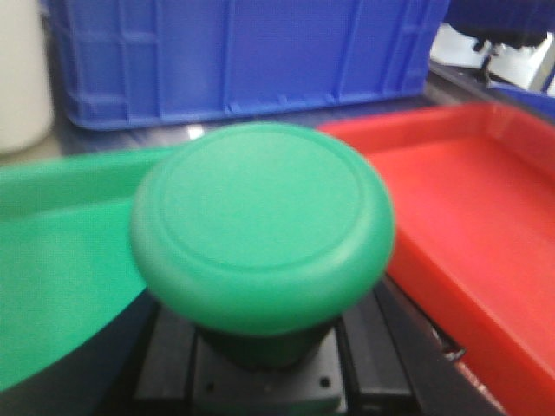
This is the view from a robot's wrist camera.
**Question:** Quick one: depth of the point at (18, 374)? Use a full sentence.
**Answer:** The point at (18, 374) has a depth from the camera of 208 mm.

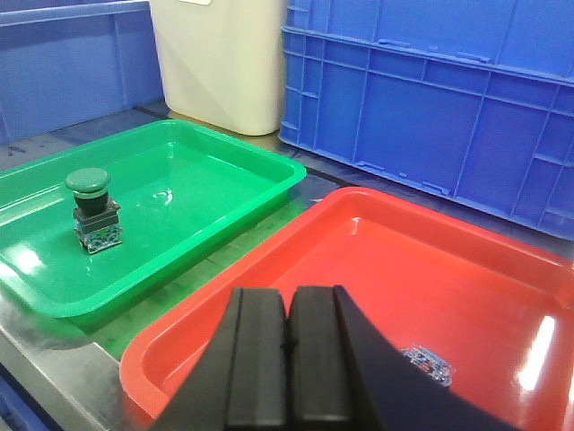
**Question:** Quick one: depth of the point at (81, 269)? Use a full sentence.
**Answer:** The point at (81, 269) has a depth from the camera of 403 mm.

